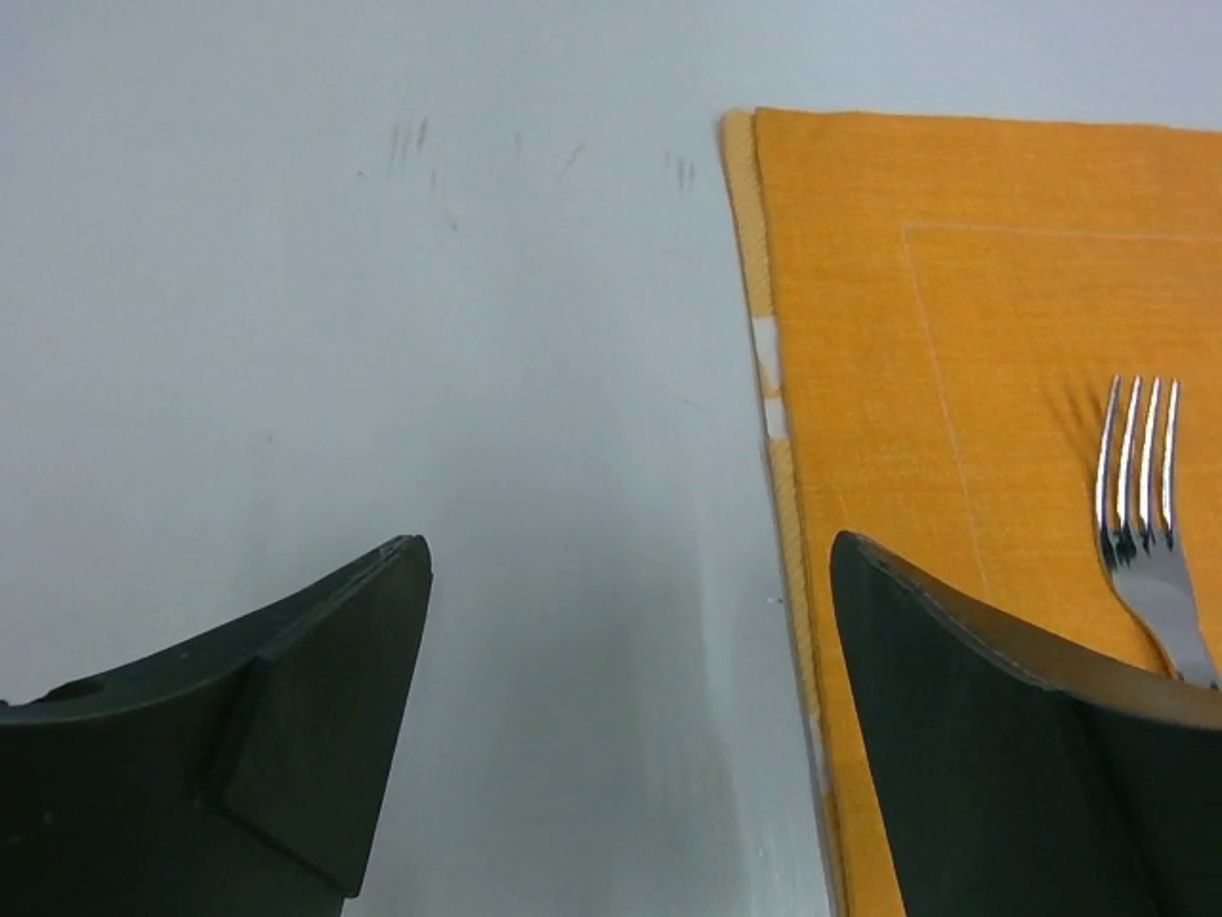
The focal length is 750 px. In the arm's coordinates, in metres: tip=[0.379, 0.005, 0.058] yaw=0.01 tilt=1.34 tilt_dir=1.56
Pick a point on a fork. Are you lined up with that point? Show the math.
Fork: pixel (1142, 554)
Where the gripper would land if lowered straight down: (613, 613)
Error right in the picture: about 0.144 m
Error up in the picture: about 0.019 m
Picture right, in the arm's axes = (cos(yaw), sin(yaw)) = (cos(0.01), sin(0.01)) = (1.000, 0.010)
Picture up, in the arm's axes = (-sin(yaw), cos(yaw)) = (-0.010, 1.000)
Move = error right * picture right + error up * picture up = 0.144 * (1.000, 0.010) + 0.019 * (-0.010, 1.000) = (0.144, 0.020) m
Goal = tip + move = (0.379, 0.005) + (0.144, 0.020) = (0.523, 0.025) m
Length of the move = sqrt(0.144^2 + 0.020^2) = 0.145 m
Lined up (within 0.02 m)? 0.145 >= 0.02, so no
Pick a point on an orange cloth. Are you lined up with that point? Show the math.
Orange cloth: pixel (965, 276)
Where the gripper would land if lowered straight down: (613, 613)
Error right in the picture: about 0.111 m
Error up in the picture: about 0.111 m
Picture right, in the arm's axes = (cos(yaw), sin(yaw)) = (cos(0.01), sin(0.01)) = (1.000, 0.010)
Picture up, in the arm's axes = (-sin(yaw), cos(yaw)) = (-0.010, 1.000)
Move = error right * picture right + error up * picture up = 0.111 * (1.000, 0.010) + 0.111 * (-0.010, 1.000) = (0.110, 0.112) m
Goal = tip + move = (0.379, 0.005) + (0.110, 0.112) = (0.489, 0.117) m
Length of the move = sqrt(0.110^2 + 0.112^2) = 0.157 m
Lined up (within 0.02 m)? 0.157 >= 0.02, so no
